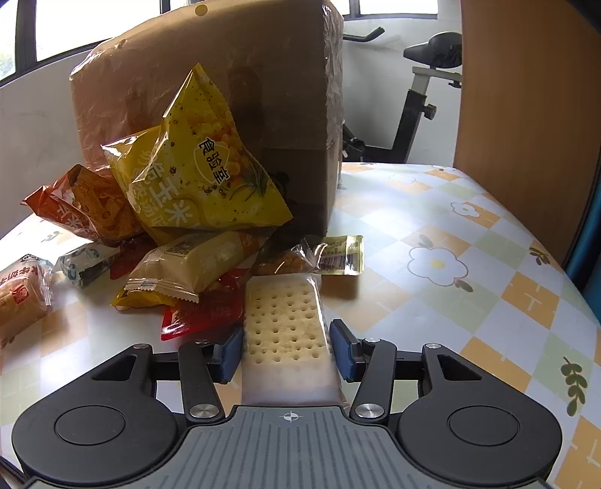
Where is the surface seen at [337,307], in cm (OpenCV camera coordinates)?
(3.4, 3.1, 19.0)

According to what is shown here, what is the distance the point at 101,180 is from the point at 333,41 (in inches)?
8.94

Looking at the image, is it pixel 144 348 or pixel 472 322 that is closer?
pixel 144 348

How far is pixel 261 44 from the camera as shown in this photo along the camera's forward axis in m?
0.161

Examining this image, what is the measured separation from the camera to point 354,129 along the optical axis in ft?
4.137

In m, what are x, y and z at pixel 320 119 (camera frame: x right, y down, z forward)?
(0.025, -0.108, 0.192)

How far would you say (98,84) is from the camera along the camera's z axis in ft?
0.643

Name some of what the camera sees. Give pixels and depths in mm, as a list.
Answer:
- cracker pack (287, 331): 128 mm

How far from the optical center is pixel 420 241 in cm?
24.8

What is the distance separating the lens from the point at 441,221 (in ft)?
0.909

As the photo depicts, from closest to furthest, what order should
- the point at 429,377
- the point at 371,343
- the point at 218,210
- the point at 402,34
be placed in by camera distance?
the point at 429,377 → the point at 371,343 → the point at 218,210 → the point at 402,34

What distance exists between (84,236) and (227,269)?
0.172 meters

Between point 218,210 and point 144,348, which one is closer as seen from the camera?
point 144,348

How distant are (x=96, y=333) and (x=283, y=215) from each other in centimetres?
17.5

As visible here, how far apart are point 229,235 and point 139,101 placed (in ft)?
0.522

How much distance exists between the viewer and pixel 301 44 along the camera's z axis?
0.158 m

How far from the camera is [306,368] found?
11.0 cm

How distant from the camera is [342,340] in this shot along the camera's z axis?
4.22 inches
